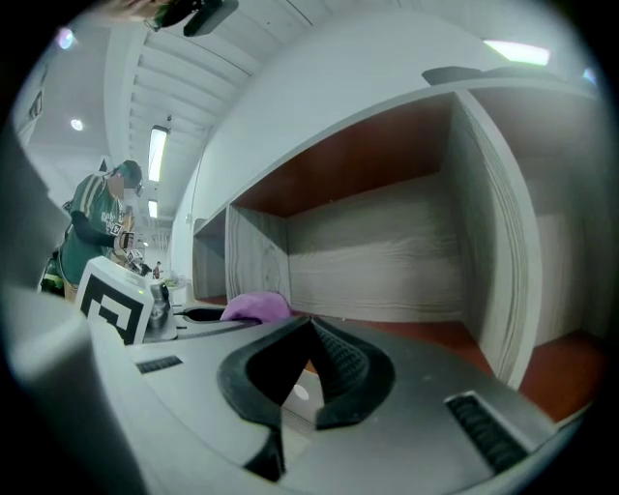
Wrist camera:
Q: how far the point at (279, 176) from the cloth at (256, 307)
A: Approx. 16.6 centimeters.
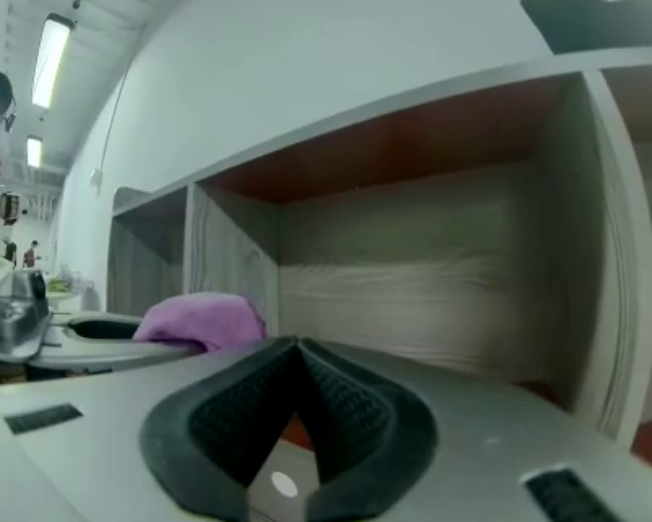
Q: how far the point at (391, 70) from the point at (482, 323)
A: Approx. 30.3 centimeters.
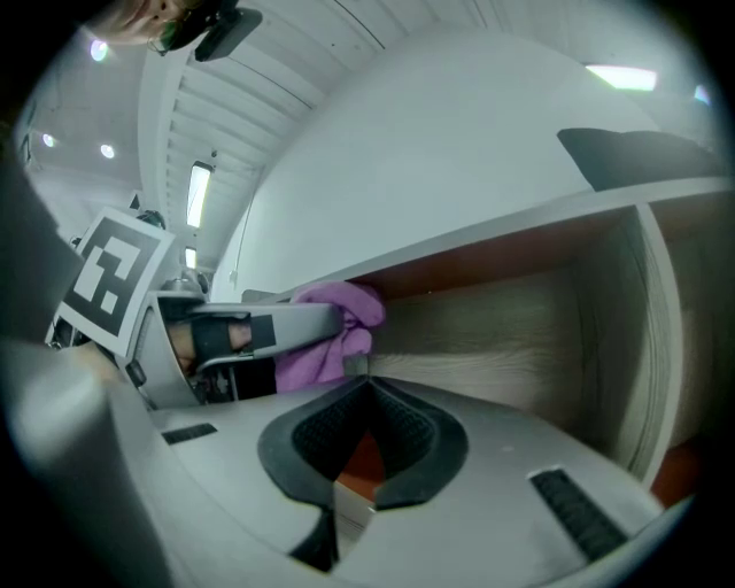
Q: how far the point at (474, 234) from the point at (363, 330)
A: Approx. 12.0 centimeters.
